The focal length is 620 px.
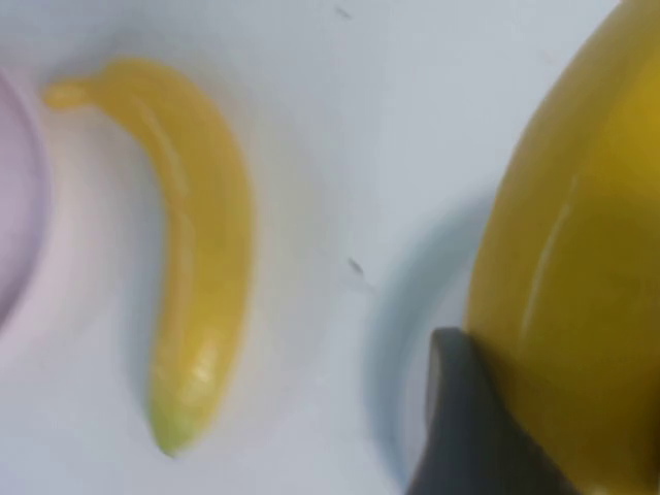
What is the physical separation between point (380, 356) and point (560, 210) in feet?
0.679

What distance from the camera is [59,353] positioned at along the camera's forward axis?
282 millimetres

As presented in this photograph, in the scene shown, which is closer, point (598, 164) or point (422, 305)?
point (598, 164)

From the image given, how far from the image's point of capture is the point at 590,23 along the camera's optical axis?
0.988ft

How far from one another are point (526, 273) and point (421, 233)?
7.84 inches

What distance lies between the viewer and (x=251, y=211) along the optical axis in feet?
0.945

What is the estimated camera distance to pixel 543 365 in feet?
0.307

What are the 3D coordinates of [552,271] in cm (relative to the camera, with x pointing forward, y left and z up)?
(9.1, -3.4, -0.3)

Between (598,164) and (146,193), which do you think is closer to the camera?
(598,164)

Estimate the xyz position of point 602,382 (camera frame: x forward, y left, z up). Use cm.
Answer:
(9.5, -4.2, -1.9)

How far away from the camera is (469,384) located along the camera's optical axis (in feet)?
0.304

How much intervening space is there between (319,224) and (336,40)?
85 millimetres

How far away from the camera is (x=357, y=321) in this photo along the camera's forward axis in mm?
289

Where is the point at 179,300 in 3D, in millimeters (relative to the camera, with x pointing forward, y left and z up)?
(263, 60, -20)

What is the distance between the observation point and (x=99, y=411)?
0.283m

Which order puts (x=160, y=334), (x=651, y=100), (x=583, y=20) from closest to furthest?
1. (x=651, y=100)
2. (x=160, y=334)
3. (x=583, y=20)

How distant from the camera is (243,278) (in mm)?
277

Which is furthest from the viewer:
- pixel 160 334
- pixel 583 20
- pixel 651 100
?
pixel 583 20

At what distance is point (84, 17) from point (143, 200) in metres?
0.088

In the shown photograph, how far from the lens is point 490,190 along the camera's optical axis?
293 millimetres

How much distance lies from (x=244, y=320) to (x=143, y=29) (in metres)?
0.140

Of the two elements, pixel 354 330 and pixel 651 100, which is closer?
pixel 651 100

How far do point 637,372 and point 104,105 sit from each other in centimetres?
24.3
